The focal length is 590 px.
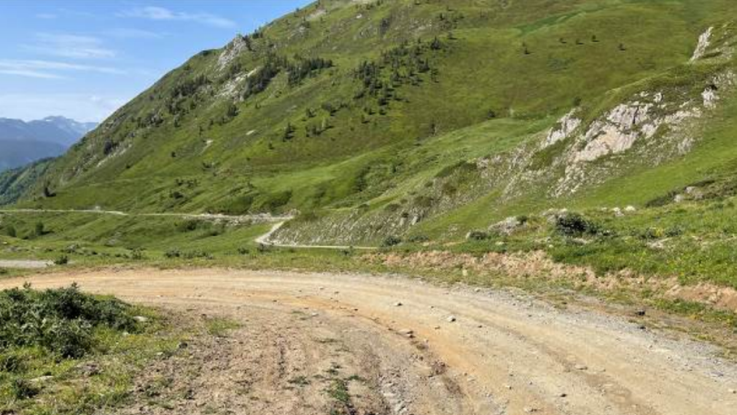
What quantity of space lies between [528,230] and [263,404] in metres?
30.8

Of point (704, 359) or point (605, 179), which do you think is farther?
point (605, 179)

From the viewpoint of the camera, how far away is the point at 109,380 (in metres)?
14.4

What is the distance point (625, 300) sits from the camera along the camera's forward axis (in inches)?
947

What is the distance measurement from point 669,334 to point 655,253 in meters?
8.30

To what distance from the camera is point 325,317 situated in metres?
24.1

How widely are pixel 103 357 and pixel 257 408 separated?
19.0ft

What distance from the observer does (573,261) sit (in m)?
29.2

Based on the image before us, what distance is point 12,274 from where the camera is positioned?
4266cm

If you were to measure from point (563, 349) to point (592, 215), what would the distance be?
86.0 ft

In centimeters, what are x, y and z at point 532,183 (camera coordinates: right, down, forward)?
(2161, -315, 7712)

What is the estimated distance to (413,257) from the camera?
37688 millimetres

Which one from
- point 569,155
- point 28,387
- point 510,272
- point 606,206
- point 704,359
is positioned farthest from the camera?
point 569,155

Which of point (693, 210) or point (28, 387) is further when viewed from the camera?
point (693, 210)

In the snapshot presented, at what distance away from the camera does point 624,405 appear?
14.1 meters

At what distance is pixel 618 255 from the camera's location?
92.0 ft

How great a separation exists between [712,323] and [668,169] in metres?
44.7

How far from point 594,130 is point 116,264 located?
5947 centimetres

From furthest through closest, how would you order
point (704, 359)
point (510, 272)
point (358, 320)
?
point (510, 272) > point (358, 320) > point (704, 359)

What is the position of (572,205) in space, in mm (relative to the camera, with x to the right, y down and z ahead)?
(22269, -201, 63938)

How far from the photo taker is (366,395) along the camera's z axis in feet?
49.8

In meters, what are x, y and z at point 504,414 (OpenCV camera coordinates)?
(3.25, 4.94, 14.00)
